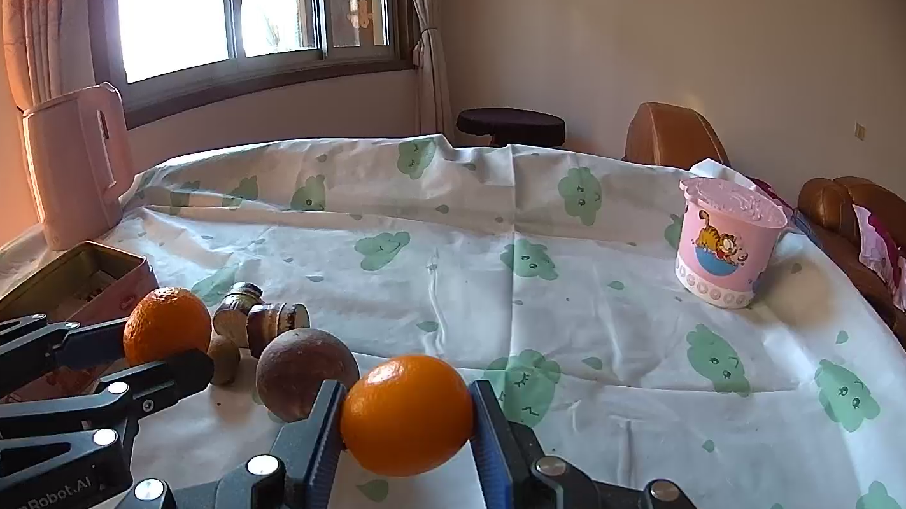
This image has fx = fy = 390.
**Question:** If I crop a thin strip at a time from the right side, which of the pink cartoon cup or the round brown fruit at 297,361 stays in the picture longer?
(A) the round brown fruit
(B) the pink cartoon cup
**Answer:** A

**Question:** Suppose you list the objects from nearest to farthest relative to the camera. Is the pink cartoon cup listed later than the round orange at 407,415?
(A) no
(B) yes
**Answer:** B

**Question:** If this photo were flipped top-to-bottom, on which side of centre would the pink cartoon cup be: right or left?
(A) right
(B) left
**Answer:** A

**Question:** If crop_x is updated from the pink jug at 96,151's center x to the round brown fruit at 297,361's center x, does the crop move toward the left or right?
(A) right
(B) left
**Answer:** A

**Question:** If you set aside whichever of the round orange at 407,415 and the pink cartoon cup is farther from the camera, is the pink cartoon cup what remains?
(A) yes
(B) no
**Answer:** B

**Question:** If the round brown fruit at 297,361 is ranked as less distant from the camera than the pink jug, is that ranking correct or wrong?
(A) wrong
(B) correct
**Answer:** B

